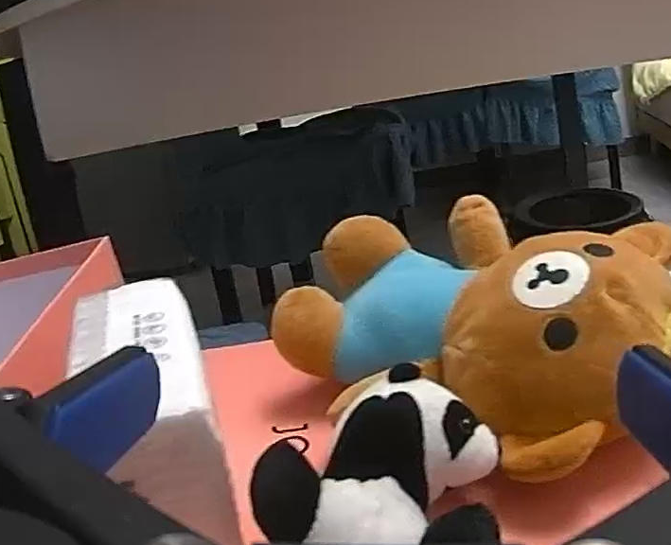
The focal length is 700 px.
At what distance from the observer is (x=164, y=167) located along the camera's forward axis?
74.68 inches

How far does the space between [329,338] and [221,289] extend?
1058 millimetres

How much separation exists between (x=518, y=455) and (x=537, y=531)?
0.108 ft

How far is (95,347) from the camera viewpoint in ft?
0.920

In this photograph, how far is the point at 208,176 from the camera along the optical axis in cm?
130.5

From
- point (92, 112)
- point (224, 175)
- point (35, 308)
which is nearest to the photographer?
point (35, 308)

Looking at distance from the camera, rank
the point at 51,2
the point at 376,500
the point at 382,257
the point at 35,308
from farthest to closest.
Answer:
the point at 51,2, the point at 35,308, the point at 382,257, the point at 376,500

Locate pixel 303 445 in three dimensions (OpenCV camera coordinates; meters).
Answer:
(-0.017, 0.088, 0.352)

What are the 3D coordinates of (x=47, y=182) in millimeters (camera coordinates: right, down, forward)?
(-314, -91, 721)

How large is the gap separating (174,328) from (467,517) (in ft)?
0.474

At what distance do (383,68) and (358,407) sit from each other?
0.414m

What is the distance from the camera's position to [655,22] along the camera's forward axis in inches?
22.33

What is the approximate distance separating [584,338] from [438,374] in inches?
3.06

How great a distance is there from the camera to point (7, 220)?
1.715 m

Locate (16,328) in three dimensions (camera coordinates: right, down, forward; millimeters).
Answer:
(-241, 47, 497)

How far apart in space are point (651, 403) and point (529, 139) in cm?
185.1

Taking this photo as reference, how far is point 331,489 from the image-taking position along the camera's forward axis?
0.236 meters

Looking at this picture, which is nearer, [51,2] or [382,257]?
[382,257]

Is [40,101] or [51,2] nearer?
[51,2]

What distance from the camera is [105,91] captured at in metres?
0.653

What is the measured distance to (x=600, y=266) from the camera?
28.5cm

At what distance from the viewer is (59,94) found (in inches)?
26.23

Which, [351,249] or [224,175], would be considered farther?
[224,175]
